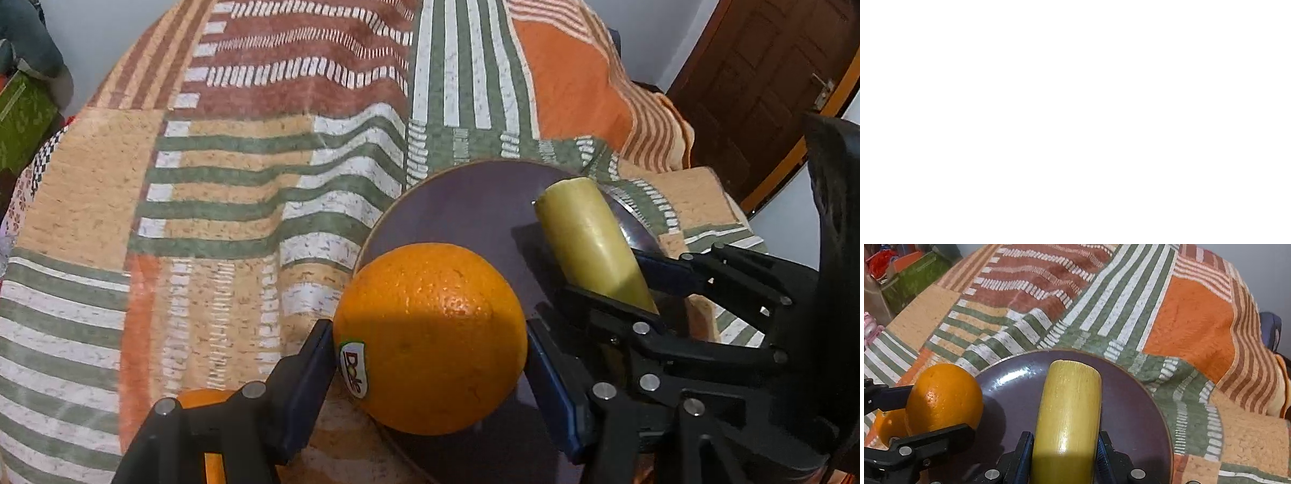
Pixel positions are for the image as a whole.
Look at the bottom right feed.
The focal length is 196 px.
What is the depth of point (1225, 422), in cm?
12.9
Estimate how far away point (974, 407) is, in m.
0.118
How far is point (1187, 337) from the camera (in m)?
0.182
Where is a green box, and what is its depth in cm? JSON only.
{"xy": [913, 279], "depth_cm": 82.8}
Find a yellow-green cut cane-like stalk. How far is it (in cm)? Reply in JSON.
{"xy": [1064, 443], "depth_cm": 9.7}
